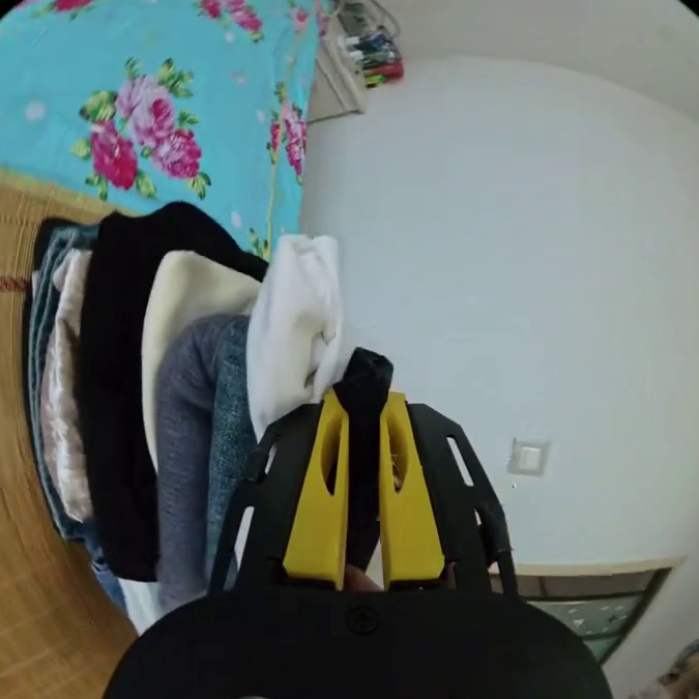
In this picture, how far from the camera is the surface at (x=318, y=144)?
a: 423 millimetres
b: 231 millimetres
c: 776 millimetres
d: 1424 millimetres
d
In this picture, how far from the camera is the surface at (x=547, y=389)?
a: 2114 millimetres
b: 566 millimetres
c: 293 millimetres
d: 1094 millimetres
d
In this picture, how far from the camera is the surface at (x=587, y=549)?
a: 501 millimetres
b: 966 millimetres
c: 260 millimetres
b
